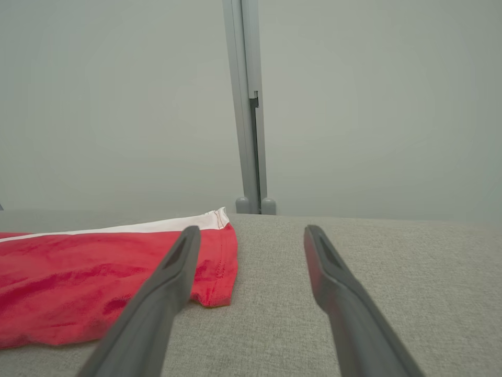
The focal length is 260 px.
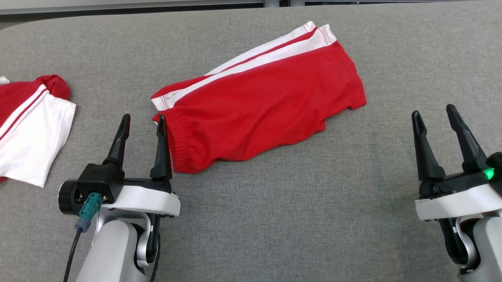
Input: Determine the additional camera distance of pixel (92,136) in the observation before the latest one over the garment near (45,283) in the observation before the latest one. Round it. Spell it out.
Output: fifty-two centimetres
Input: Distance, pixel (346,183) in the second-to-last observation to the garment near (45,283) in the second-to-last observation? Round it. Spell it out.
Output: sixty centimetres
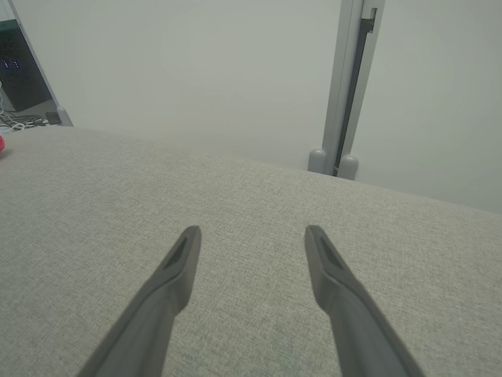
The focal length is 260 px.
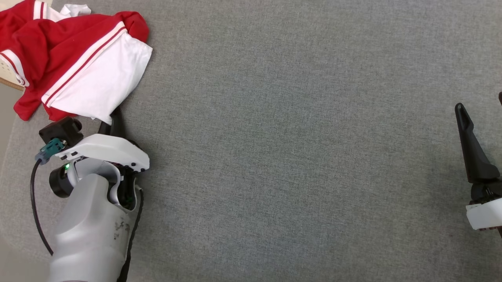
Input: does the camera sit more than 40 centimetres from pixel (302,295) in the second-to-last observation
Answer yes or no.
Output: no
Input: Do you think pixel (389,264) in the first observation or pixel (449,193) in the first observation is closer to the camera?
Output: pixel (389,264) in the first observation
